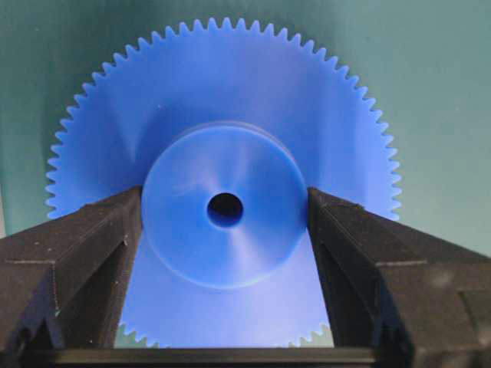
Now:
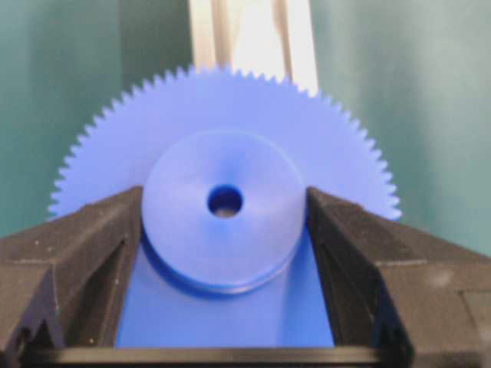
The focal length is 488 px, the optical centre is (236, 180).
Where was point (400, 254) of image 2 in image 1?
on the gripper
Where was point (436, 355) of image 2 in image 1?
on the gripper
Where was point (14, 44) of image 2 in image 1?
out of view
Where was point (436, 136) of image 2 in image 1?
out of view
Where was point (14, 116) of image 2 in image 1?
out of view
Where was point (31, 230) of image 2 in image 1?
on the gripper
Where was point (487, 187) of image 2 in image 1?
out of view
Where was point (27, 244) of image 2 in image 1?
on the gripper
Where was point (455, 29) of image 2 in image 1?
out of view
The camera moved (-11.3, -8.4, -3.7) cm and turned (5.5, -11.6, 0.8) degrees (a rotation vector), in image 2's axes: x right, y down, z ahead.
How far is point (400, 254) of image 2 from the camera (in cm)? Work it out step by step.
Same point in image 1: it moves with the camera, so can't triangulate
Estimated depth ~ 10.1 cm
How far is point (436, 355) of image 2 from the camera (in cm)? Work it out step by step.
Same point in image 1: it moves with the camera, so can't triangulate
Estimated depth ~ 7.8 cm
